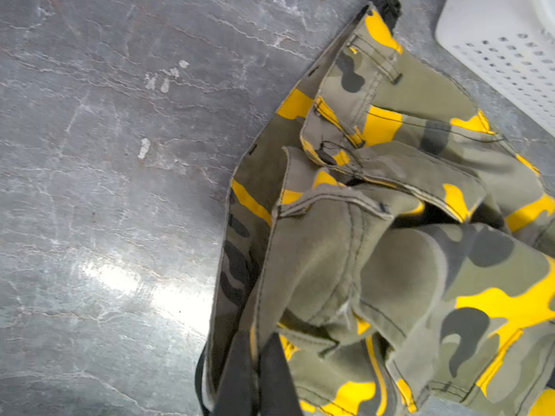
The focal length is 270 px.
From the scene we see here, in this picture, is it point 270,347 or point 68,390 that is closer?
point 270,347

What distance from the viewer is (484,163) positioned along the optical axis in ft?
0.88

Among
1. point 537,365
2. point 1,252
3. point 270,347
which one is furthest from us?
point 537,365

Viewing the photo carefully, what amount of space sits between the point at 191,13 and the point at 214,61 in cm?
3.6

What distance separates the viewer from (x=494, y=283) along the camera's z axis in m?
0.22

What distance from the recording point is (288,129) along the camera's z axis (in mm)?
226

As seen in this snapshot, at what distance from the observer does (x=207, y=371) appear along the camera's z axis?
8.7cm

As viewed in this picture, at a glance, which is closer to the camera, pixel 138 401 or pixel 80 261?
pixel 80 261

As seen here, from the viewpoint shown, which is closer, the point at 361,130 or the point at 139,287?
the point at 139,287

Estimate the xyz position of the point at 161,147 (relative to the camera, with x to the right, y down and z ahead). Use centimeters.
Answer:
(-9.2, -4.5, 20.1)

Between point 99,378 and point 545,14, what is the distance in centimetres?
38.8

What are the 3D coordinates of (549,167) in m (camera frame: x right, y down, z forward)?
(0.328, -0.047, 0.361)

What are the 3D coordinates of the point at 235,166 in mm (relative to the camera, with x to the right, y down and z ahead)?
(-37, -33, 223)

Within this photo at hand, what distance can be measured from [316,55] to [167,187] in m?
0.17

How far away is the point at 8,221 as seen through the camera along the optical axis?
6.76 inches

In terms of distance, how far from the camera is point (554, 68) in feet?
0.73

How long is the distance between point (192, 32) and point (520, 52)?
0.26m

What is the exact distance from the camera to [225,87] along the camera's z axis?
0.693 feet

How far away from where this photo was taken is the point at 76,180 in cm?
18.3

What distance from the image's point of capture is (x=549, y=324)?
0.29 metres

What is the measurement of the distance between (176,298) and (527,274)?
0.27 m

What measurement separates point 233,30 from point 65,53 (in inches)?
4.88

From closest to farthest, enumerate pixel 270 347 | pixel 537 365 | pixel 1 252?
1. pixel 270 347
2. pixel 1 252
3. pixel 537 365
